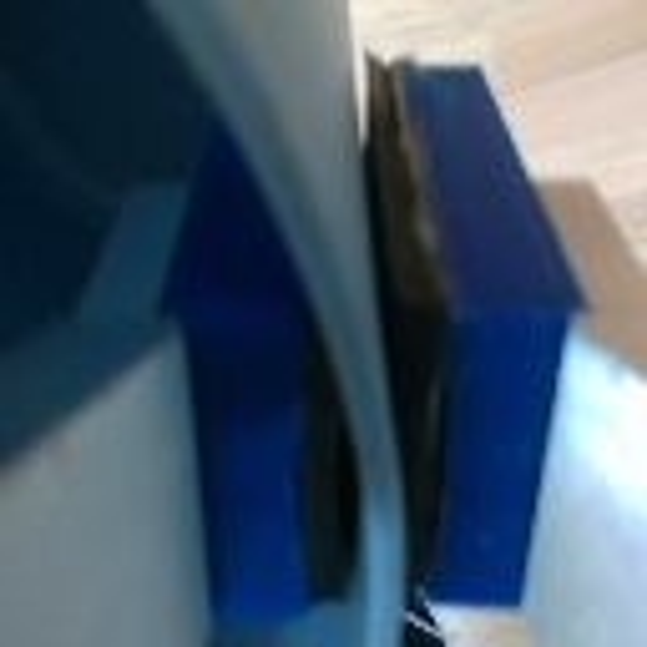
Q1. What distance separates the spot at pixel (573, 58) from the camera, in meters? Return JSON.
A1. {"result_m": 0.384}

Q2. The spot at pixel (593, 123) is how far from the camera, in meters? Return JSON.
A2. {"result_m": 0.400}

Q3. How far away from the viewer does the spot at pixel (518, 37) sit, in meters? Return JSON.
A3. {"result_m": 0.378}

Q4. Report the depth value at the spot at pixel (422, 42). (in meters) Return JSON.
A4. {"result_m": 0.385}

